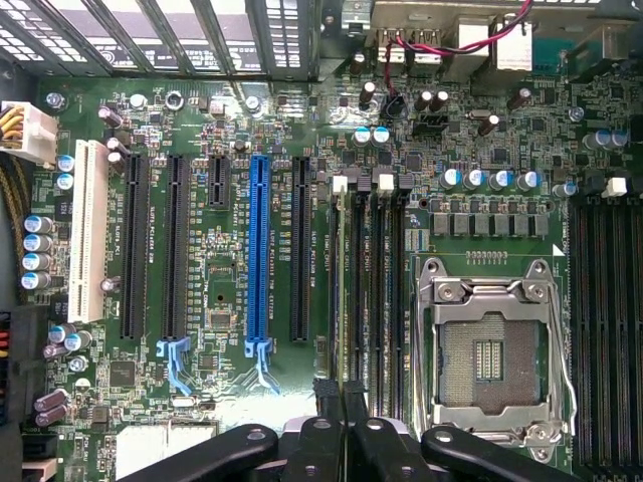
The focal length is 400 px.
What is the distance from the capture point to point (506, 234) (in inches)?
7.94

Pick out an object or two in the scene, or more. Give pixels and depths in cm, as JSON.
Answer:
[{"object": "CPU socket", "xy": [492, 351], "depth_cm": 19.9}, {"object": "ram", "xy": [336, 281], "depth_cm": 20.0}]

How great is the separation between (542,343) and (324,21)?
7.54 inches

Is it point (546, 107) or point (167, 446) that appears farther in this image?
point (546, 107)

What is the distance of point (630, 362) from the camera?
20.1cm

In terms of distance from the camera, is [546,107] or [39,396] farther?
[546,107]

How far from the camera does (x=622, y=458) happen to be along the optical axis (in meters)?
0.198

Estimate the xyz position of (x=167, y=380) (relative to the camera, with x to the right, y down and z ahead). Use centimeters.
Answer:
(-7.6, 6.7, 19.5)

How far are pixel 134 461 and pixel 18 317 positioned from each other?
0.084 m

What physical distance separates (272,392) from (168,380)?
0.052m

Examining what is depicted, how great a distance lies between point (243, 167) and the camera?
202 millimetres

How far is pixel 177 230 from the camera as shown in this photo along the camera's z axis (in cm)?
19.7

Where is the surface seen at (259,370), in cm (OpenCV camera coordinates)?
(-2.9, 5.9, 18.8)

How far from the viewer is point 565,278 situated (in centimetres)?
20.5

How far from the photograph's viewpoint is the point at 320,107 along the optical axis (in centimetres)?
20.6

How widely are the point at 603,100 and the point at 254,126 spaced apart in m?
0.188

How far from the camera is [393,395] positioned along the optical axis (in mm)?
197
